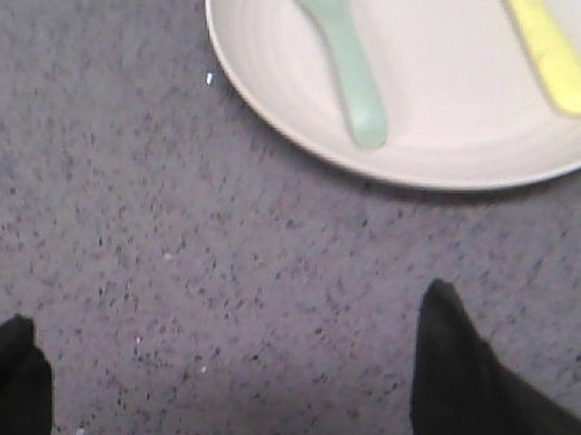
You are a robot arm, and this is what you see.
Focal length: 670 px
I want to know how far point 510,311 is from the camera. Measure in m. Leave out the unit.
0.284
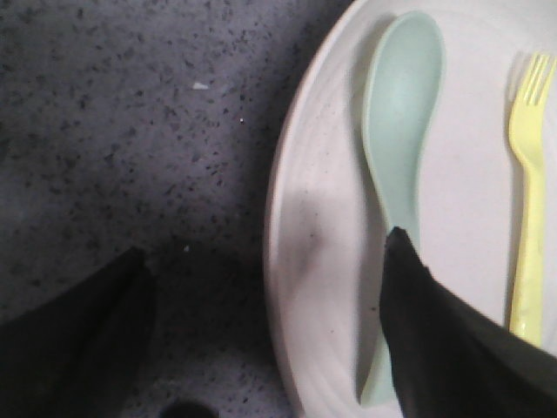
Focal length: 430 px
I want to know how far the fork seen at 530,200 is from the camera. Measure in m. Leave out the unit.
0.221
